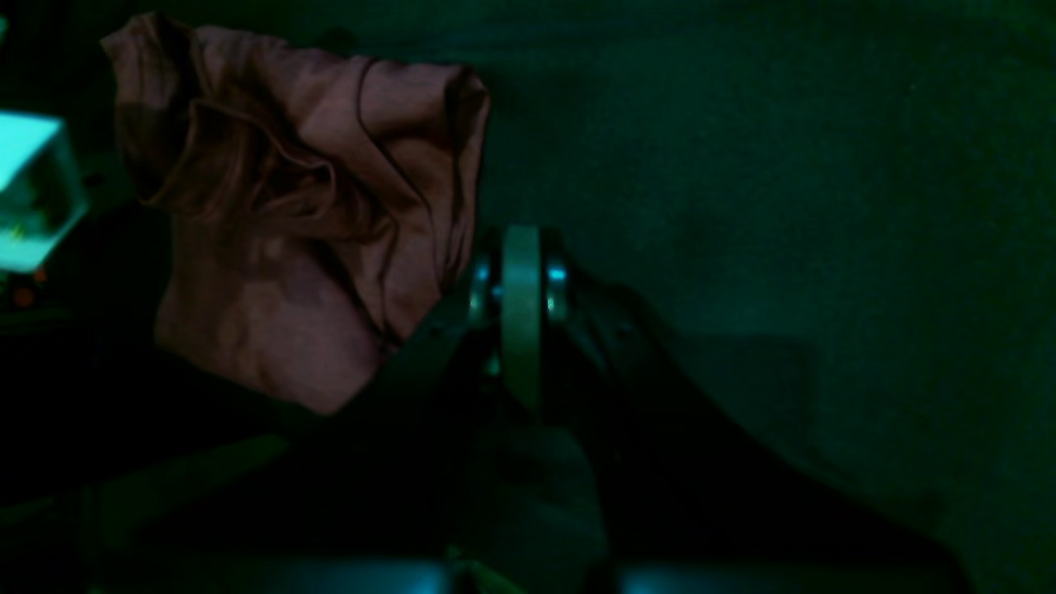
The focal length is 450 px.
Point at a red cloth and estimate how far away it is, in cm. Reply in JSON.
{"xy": [302, 149], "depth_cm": 20.6}
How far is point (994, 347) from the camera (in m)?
0.14
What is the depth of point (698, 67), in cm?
16.9
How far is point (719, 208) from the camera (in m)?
0.17
